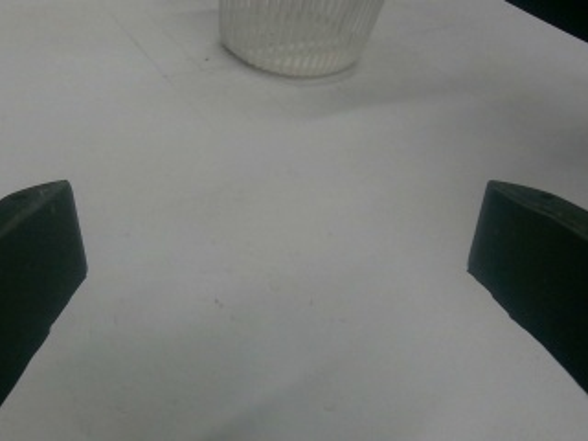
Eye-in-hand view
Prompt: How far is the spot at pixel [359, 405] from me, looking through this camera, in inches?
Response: Maybe 6.3 in.

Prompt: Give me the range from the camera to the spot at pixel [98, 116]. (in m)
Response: I'd estimate 0.233 m.

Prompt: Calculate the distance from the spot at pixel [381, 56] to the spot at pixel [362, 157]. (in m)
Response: Around 0.160 m, point to point.

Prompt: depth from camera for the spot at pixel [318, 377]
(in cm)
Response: Around 16.3 cm.

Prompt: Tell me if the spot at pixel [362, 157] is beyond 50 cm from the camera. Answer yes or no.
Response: no

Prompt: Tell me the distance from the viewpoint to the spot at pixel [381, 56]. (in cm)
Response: The camera is 37.8 cm from the spot at pixel [381, 56].

